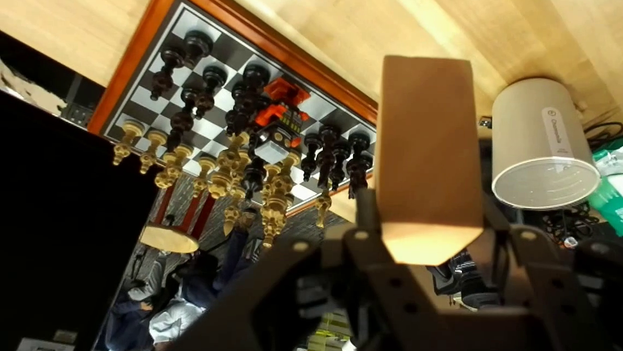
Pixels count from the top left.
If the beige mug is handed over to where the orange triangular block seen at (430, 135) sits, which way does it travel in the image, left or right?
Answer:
left
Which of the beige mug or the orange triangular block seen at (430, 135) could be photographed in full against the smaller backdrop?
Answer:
the orange triangular block
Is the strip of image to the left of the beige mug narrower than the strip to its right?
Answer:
no
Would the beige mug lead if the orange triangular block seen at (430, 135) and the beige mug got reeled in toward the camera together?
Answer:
no
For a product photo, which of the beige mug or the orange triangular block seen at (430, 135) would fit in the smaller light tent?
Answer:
the orange triangular block
